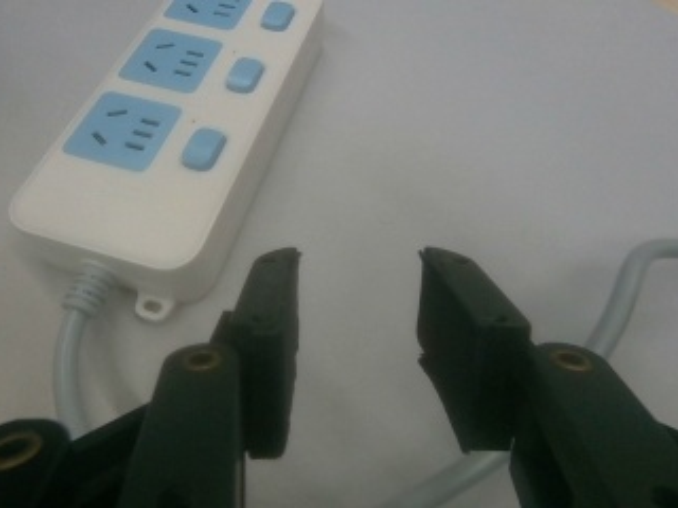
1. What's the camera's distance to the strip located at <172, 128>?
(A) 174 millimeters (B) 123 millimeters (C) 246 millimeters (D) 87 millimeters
(A)
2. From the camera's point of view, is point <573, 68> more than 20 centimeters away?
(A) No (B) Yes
(B)
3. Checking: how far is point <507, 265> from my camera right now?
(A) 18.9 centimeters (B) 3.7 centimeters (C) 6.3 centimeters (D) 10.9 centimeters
(A)
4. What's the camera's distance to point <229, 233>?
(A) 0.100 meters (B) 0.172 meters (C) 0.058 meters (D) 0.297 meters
(B)
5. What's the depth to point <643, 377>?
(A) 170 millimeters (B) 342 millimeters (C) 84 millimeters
(A)
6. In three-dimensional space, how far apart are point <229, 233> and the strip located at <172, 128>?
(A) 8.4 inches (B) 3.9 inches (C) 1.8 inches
(C)
